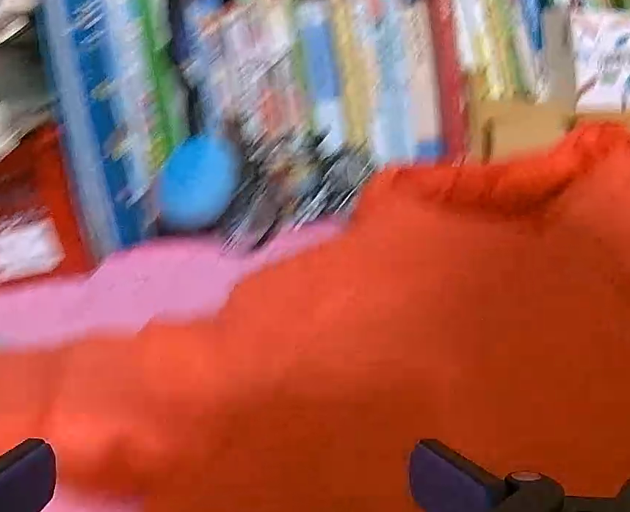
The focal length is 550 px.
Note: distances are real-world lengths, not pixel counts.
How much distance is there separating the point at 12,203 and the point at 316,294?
296 mm

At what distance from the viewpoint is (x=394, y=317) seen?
29.4 cm

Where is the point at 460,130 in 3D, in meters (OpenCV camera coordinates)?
(0.134, -0.115, 0.481)

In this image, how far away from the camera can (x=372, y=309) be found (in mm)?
300

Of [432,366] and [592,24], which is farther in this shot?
[592,24]

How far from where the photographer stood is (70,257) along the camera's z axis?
1.498 ft

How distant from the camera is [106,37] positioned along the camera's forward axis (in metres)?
0.404

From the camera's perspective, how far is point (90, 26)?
39.5 cm

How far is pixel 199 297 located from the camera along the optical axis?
410mm

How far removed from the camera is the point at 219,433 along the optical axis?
0.236m

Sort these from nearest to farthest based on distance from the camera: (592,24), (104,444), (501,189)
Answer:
(104,444)
(501,189)
(592,24)

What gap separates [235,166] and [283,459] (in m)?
0.286

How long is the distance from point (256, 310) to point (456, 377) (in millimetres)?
121

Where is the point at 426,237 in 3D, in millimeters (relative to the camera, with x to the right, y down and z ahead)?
(71, -12, 346)

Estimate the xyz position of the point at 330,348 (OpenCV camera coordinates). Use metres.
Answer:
(0.008, 0.047, 0.280)

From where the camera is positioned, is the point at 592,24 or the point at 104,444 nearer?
the point at 104,444

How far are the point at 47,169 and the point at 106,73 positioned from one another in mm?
95

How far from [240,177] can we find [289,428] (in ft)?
0.886

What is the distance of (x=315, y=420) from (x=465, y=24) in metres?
0.422

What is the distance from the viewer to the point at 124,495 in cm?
22.2

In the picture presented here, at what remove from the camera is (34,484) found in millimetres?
104

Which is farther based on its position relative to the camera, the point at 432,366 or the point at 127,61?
the point at 127,61

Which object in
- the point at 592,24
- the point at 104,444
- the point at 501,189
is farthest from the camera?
the point at 592,24
